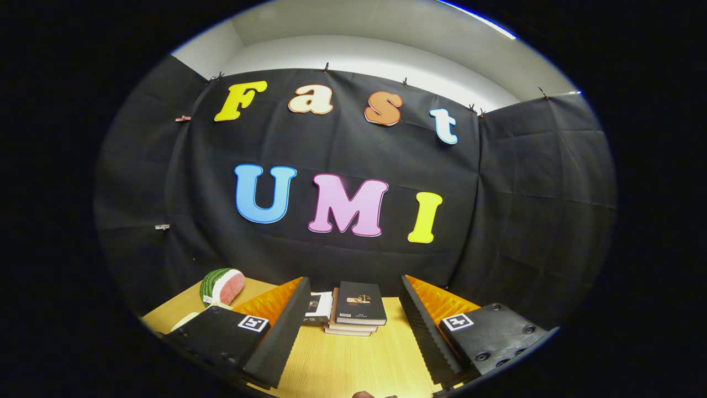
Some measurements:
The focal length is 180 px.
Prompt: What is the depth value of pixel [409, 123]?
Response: 87.9cm

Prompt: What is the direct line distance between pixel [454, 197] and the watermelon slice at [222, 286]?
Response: 123.4cm

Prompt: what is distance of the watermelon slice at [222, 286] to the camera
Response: 46.3cm

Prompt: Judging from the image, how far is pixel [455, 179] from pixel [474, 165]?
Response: 21.0cm

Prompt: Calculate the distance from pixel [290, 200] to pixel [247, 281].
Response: 51.2cm

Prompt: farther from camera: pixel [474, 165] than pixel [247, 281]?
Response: yes

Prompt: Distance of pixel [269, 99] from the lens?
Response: 75.8cm

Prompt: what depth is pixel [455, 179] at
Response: 94.2cm

